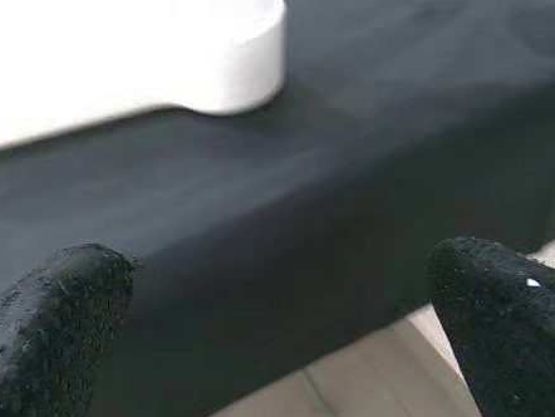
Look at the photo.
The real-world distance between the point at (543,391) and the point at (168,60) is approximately 20.5 cm.
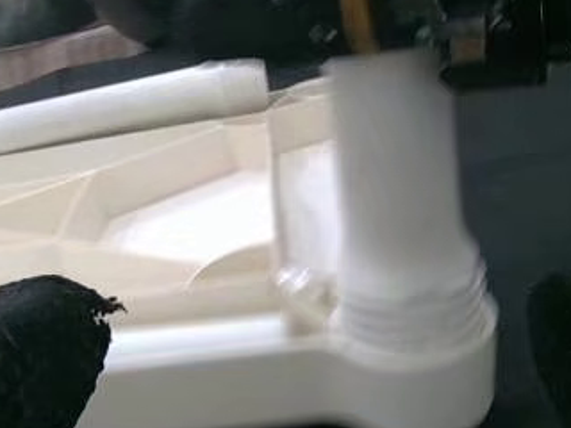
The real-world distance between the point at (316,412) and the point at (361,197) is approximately 7.5 cm.
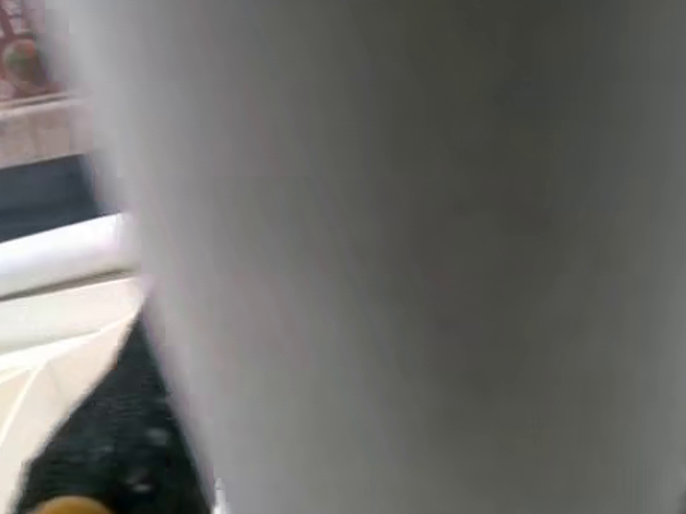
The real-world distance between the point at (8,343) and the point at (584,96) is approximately 32.8 cm.
